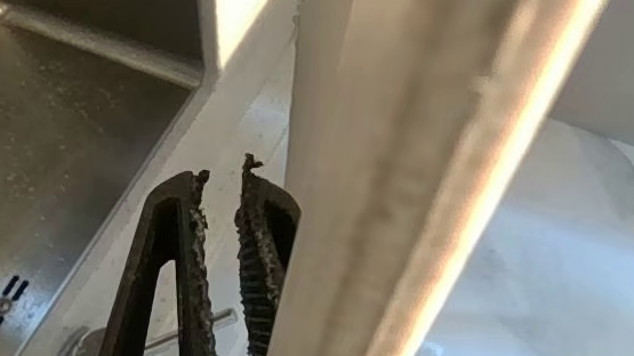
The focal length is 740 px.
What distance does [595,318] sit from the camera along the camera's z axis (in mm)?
648

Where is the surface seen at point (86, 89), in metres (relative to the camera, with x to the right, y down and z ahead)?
(-0.192, -0.074, 0.593)

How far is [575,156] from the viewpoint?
0.737 m

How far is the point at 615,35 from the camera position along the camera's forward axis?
2.209 ft

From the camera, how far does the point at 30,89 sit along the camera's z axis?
0.583 metres

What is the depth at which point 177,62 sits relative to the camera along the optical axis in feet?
1.990

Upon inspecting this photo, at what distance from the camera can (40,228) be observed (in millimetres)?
522

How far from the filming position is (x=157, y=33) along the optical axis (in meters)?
0.588

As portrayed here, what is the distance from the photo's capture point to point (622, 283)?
0.668 metres

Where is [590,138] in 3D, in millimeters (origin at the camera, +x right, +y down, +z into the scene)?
(245, -34, 751)

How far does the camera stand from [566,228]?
693mm

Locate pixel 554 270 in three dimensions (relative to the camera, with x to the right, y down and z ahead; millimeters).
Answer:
(194, 80, 669)

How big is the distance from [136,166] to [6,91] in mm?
132
